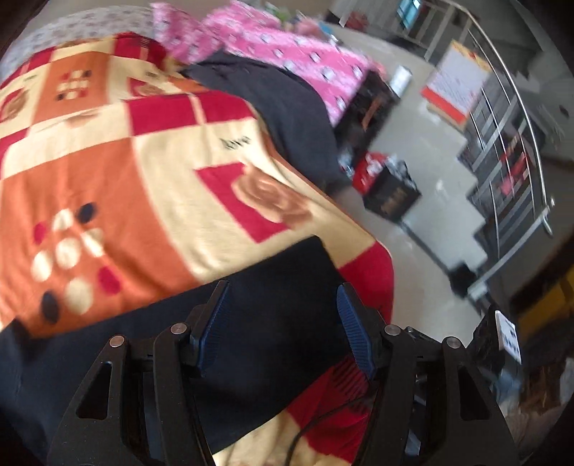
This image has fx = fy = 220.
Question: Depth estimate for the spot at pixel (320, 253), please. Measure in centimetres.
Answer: 24 cm

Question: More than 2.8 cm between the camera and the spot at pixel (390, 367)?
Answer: yes

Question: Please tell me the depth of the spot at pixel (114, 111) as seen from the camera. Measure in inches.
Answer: 10 in

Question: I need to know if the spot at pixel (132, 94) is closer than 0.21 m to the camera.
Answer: no

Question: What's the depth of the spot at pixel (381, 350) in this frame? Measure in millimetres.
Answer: 67 mm

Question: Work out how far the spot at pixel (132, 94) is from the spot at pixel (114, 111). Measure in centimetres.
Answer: 38 cm

